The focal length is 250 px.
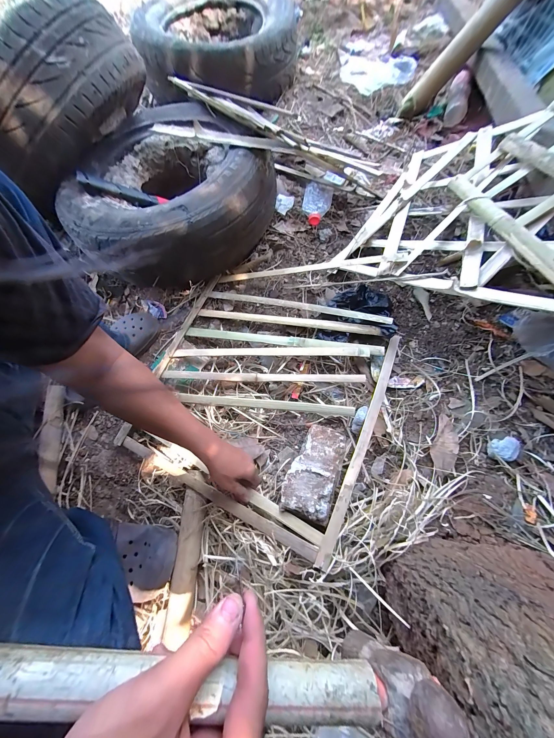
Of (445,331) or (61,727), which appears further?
(445,331)

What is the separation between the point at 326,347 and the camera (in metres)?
0.599

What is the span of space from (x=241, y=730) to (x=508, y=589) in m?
0.288

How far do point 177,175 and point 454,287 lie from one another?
91.6 centimetres

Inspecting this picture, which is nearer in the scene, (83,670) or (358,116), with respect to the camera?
(83,670)

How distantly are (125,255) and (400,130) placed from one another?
1.179m

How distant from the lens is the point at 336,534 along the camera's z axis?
42.4cm

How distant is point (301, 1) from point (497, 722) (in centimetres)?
269.6

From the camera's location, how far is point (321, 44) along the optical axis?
143.0 cm

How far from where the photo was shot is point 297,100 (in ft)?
3.633

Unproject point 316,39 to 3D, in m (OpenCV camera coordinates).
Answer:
(0.223, -1.850, 1.423)

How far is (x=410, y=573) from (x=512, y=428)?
379 mm

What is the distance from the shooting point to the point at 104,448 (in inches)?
23.87

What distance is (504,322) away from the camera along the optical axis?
0.637m

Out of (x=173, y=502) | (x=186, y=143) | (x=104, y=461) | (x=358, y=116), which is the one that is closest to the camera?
(x=173, y=502)

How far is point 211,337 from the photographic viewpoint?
0.670 m

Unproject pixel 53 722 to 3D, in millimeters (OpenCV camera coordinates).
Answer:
(-110, 174, 125)

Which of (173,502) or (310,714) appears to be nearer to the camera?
(310,714)

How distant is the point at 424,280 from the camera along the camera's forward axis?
1.859ft

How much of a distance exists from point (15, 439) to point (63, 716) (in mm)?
357

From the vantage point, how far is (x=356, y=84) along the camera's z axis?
1.164 m

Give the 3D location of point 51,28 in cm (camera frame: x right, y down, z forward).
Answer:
(-51.8, -78.2, 58.3)

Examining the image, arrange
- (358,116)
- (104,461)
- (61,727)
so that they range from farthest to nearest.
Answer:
1. (358,116)
2. (104,461)
3. (61,727)
